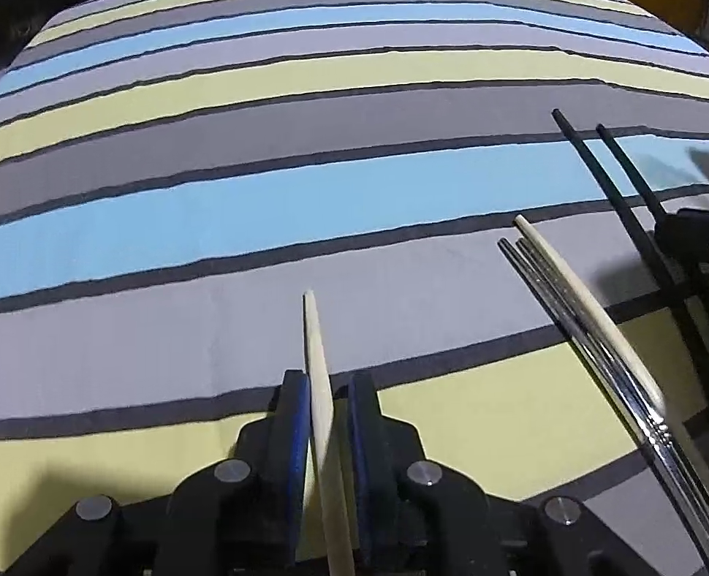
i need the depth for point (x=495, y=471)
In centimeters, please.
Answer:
11.5 cm
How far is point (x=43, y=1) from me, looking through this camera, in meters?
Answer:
0.799 m
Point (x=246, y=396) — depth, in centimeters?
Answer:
12.6 cm
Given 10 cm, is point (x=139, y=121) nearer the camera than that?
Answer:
Nope
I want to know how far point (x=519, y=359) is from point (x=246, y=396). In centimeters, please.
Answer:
8.5 cm
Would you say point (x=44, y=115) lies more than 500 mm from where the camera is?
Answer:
Nope
